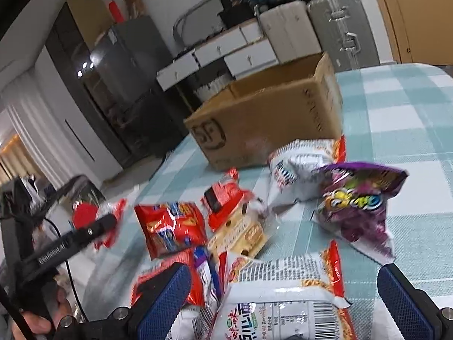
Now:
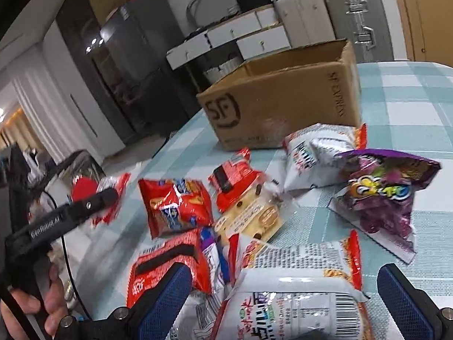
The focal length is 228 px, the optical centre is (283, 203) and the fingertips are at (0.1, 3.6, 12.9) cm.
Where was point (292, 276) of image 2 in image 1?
[272, 287]
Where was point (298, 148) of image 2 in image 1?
[278, 166]
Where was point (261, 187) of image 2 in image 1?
[246, 206]
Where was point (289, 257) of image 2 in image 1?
[269, 270]
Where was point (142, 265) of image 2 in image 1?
[142, 285]
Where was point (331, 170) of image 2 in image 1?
[311, 185]
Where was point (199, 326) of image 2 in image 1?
[195, 337]
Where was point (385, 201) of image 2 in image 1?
[359, 212]
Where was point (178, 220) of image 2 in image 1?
[174, 241]
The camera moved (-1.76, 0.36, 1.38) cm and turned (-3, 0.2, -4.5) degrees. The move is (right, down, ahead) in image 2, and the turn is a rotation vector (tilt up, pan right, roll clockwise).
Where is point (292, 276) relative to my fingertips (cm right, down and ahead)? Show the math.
In image 1: (272, 287)
Lens distortion: small
With the camera's turn undone = (272, 287) rotated by (3, -0.2, 4.5) degrees = (265, 273)
Disparity in x = 265 − 292 = -27 px
Pixels from centre = 265 − 283 = -18 px
Depth = (focal length × move right − pixels from centre × move ahead) ÷ disparity = (228 × (-1.76) − (-18) × 1.38) ÷ (-27) = (-401.28 − (-24.84)) ÷ (-27) = -376.44 ÷ (-27) = 13.9 cm
Right of the camera ≈ 0.6 cm
Down from the camera ≈ 4.7 cm
From the fingertips = (right, down, depth) − fingertips = (0.6, 4.7, 13.9) − (0.1, 3.6, 12.9) = (0.5, 1.1, 1.0) cm
Between the fingers? maybe
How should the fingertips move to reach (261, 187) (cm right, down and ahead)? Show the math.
In image 1: (246, 206)
Lens distortion: small
With the camera's turn undone = (246, 206) rotated by (3, -0.2, 4.5) degrees = (245, 191)
Disparity in x = 245 − 261 = -16 px
Pixels from centre = 245 − 283 = -38 px
Depth = (focal length × move right − pixels from centre × move ahead) ÷ disparity = (228 × (-1.76) − (-38) × 1.38) ÷ (-16) = (-401.28 − (-52.44)) ÷ (-16) = -348.84 ÷ (-16) = 21.8 cm
Right of the camera = (x − centre x) × depth ÷ focal length = (261 − 283) × 21.8 ÷ 228 = -2.1 cm
Down from the camera = (y − centre y) × depth ÷ focal length = (187 − 203) × 21.8 ÷ 228 = -1.5 cm
From the fingertips = (right, down, depth) − fingertips = (-2.1, -1.5, 21.8) − (0.1, 3.6, 12.9) = (-2.2, -5.1, 8.9) cm
Between the fingers? no
